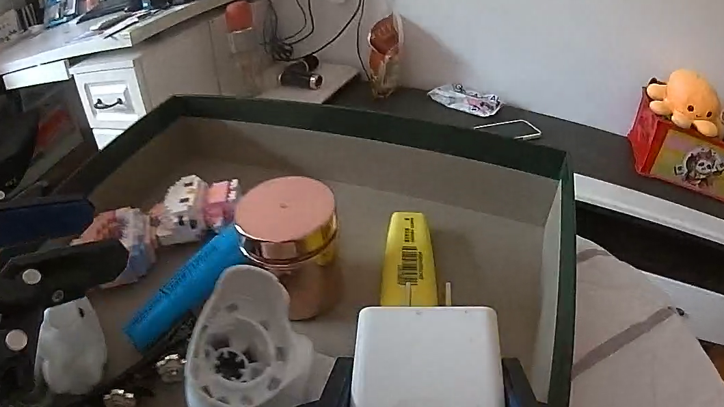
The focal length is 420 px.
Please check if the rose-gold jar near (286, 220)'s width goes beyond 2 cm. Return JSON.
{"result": true}

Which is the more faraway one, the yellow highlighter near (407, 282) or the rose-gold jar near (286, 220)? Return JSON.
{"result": "yellow highlighter"}

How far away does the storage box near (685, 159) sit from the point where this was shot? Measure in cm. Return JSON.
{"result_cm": 83.8}

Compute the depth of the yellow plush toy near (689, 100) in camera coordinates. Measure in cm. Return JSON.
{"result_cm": 75.7}

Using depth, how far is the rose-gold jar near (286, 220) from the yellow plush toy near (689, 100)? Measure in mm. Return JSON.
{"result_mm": 946}

